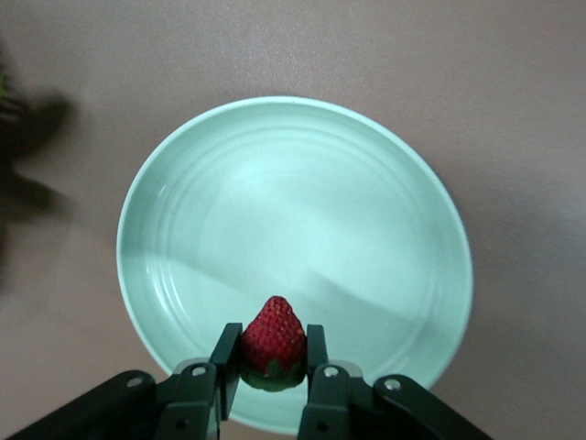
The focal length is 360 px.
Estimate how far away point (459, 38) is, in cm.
17.1
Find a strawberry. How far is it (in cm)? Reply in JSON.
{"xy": [273, 339], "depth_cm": 13.6}
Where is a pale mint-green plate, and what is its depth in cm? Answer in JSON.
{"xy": [291, 197], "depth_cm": 20.2}
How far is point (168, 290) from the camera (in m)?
0.225
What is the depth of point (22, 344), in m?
0.279
